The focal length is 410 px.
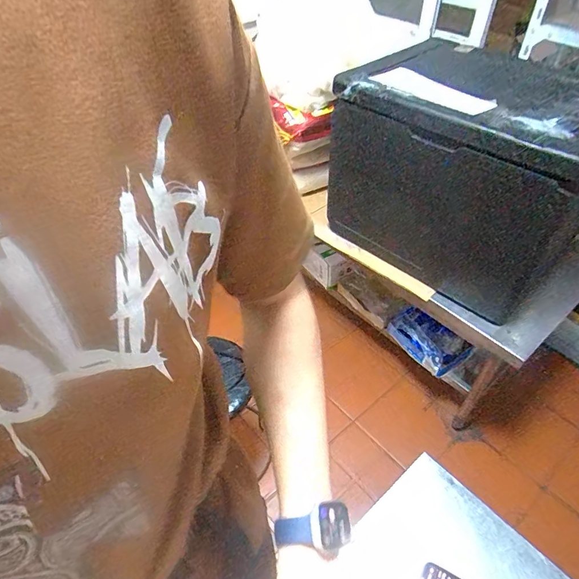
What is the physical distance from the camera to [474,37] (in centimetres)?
142.5

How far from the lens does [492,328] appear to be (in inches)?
44.83

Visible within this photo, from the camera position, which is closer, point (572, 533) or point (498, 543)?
point (498, 543)

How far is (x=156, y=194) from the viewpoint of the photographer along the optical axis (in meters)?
0.194

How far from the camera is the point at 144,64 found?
0.604 feet

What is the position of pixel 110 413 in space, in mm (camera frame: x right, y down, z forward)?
(-87, 62, 200)

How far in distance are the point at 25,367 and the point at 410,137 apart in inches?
41.06

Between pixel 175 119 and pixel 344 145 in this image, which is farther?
pixel 344 145

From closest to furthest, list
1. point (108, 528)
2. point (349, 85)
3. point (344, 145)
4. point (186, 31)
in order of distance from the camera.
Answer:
point (186, 31), point (108, 528), point (349, 85), point (344, 145)

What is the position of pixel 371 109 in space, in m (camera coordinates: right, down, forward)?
(0.215, -0.461, 1.079)

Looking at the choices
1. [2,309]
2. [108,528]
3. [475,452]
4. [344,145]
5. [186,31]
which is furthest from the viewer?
[475,452]

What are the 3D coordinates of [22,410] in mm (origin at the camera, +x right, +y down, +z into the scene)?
(-111, 51, 172)

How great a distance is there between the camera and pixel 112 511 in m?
0.220

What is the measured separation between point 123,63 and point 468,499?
0.633 meters

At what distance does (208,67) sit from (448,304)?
1.124 meters

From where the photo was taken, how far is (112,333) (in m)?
0.185

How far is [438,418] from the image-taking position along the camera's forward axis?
155.0 centimetres

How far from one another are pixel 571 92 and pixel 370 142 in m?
0.582

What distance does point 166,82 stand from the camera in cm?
19.4

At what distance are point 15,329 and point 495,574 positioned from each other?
0.596 metres

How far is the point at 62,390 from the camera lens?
178 mm

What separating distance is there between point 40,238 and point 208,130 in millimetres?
99

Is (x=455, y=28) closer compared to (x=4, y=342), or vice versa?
(x=4, y=342)
